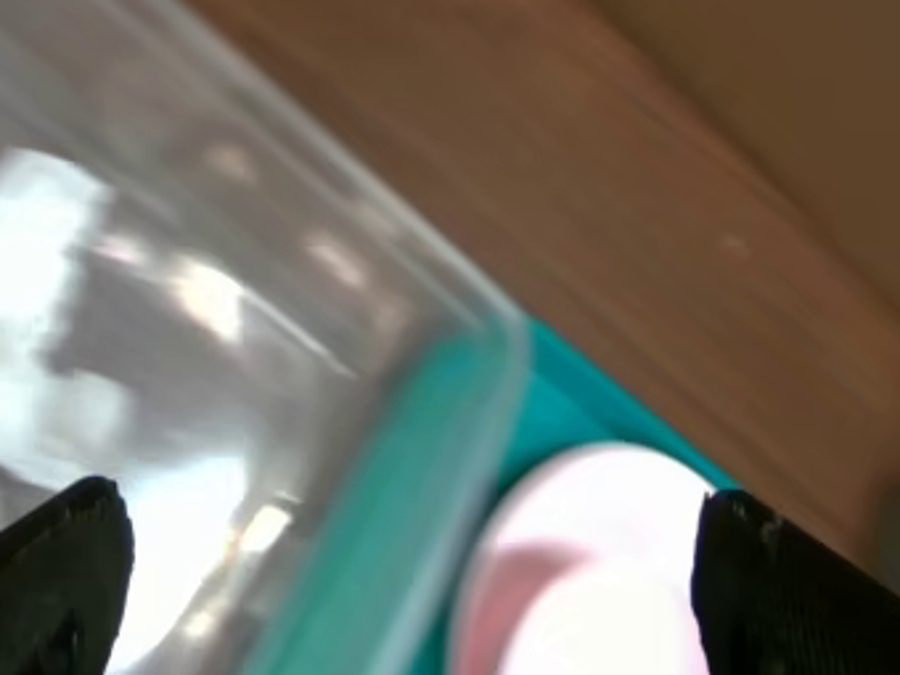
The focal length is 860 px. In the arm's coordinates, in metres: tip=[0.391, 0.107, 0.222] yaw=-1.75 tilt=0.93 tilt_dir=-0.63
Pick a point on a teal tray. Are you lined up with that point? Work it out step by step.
Teal tray: at (581, 411)
Going straight down, the gripper lands at: (63, 523)
Gap right in the image: about 0.221 m
Gap up in the image: about 0.052 m
Image right, in the arm's axes = (cos(yaw), sin(yaw)) = (cos(-1.75), sin(-1.75)) = (-0.178, -0.984)
Image up, in the arm's axes = (-sin(yaw), cos(yaw)) = (0.984, -0.178)
Move = gap right * image right + gap up * image up = 0.221 * (-0.178, -0.984) + 0.052 * (0.984, -0.178) = (0.012, -0.227) m
Goal = tip + move = (0.391, 0.107) + (0.012, -0.227) = (0.403, -0.120) m
Length of the move = sqrt(0.012^2 + (-0.227)^2) = 0.227 m
Lined up (within 0.02 m)? 0.227 >= 0.02, so no
